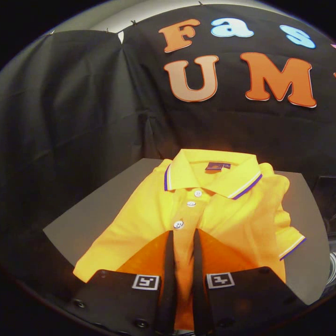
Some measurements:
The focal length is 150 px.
Roughly how far is the spot at pixel column 150, row 118 from the grey table at column 101, row 210 in the actual scene?
(A) 768 mm (B) 531 mm
Answer: A
How much distance lies between the spot at pixel column 188, row 80 and the spot at pixel column 66, row 163, point to point?
(A) 424 mm (B) 783 mm
Answer: B
Estimate the camera's range to the grey table at column 101, row 210.
(A) 582 mm (B) 1018 mm (C) 190 mm (D) 333 mm
Answer: D
Tell me the distance from the camera to the spot at pixel column 178, row 81.
(A) 402 mm (B) 720 mm
Answer: B
Depth reading at the spot at pixel column 191, row 64?
(A) 1161 mm (B) 336 mm (C) 624 mm (D) 180 mm
Answer: C
